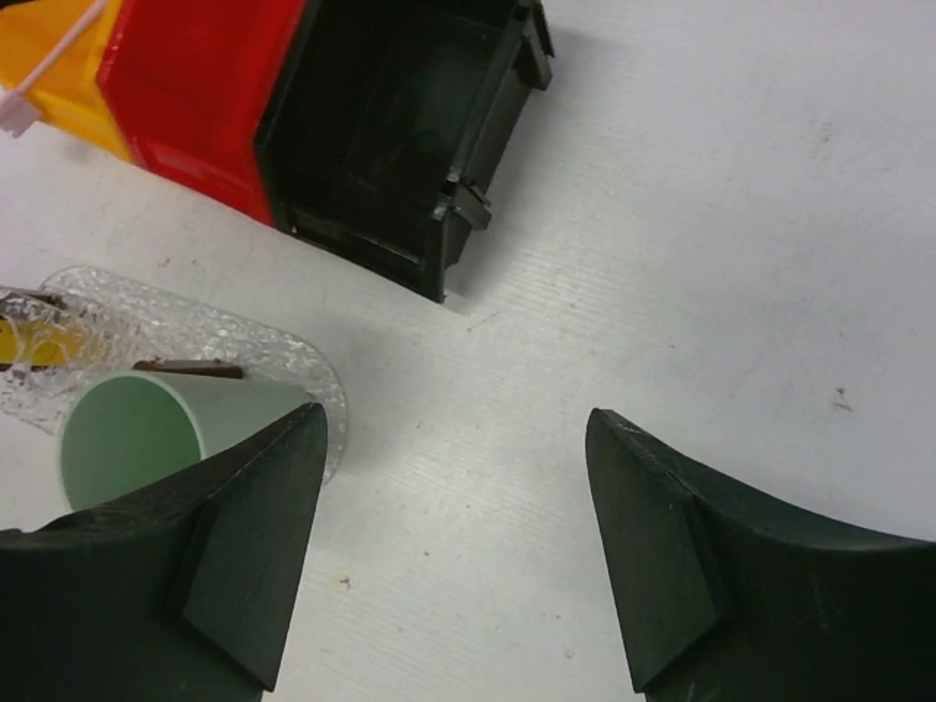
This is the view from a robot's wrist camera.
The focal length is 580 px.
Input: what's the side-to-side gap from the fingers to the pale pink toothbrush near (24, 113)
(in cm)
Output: Left 30 centimetres
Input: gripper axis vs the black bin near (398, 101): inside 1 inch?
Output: No
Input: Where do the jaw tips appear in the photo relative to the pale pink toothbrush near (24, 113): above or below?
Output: Below
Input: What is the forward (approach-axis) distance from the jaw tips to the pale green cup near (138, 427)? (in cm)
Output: 8 centimetres
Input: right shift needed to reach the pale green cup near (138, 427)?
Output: No
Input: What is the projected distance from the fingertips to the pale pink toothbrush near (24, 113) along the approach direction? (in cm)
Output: 30 centimetres
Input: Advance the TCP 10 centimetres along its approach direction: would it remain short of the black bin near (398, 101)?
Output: Yes
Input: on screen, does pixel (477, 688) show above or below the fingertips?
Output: Below
